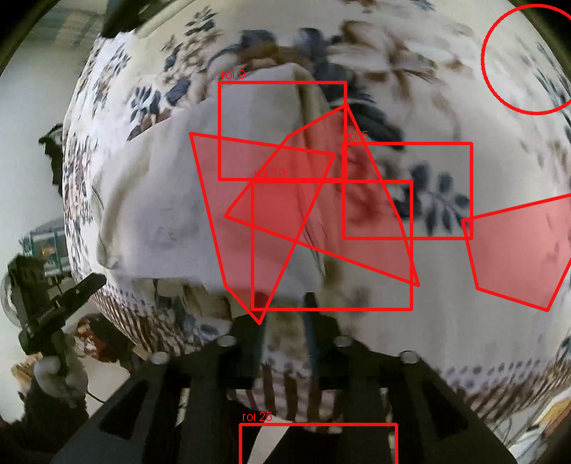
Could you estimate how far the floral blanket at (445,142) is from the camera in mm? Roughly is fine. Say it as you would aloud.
one hundred thirteen millimetres
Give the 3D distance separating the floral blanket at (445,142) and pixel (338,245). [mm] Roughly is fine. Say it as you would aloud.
one hundred fifteen millimetres
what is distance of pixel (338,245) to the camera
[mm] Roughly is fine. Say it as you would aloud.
one hundred sixty-one millimetres
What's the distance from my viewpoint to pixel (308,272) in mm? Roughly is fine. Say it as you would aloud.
one hundred thirty millimetres
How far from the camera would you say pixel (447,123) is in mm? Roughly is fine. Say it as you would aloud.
one hundred eight millimetres
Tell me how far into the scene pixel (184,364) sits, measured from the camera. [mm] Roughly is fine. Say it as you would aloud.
sixty-five millimetres
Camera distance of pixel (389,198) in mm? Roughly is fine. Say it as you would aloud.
one hundred forty-one millimetres
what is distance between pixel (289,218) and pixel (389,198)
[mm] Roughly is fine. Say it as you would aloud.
seventy-six millimetres
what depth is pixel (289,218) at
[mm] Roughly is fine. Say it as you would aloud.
one hundred twenty-five millimetres
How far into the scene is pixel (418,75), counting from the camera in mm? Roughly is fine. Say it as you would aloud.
one hundred four millimetres
